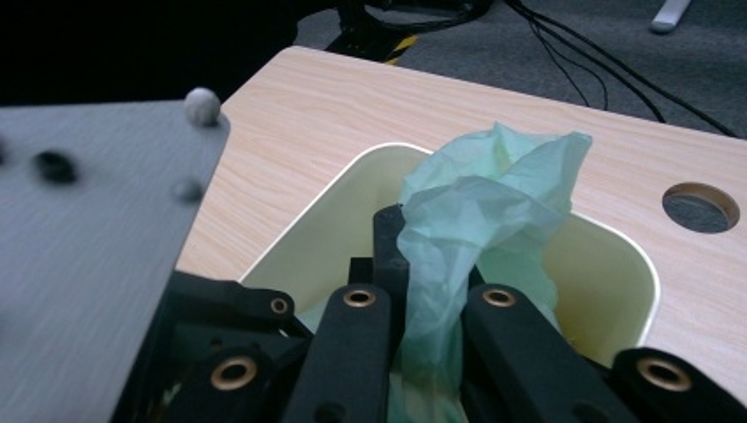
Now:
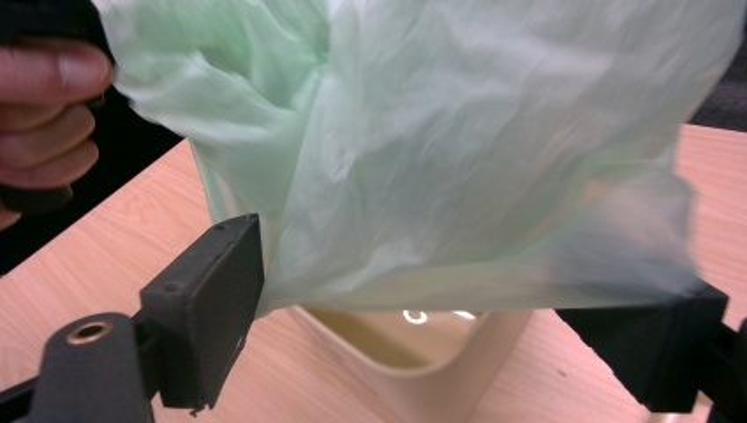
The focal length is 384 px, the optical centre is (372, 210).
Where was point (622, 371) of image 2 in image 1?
on the gripper
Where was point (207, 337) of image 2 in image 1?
on the gripper
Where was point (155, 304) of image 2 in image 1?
on the gripper
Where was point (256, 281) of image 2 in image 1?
on the gripper
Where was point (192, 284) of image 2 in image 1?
on the gripper
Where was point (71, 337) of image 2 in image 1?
on the gripper
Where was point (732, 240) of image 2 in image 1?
out of view
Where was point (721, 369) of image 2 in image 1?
on the gripper
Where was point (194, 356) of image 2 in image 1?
on the gripper
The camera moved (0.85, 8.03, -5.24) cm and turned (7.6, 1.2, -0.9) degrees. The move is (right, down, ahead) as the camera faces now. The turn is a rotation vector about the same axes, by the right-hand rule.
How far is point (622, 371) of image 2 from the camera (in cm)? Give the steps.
Match in image 1: it moves with the camera, so can't triangulate
Depth by eye ≈ 7.5 cm
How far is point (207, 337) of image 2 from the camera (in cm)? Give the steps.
Match in image 1: it moves with the camera, so can't triangulate
Depth by eye ≈ 6.6 cm
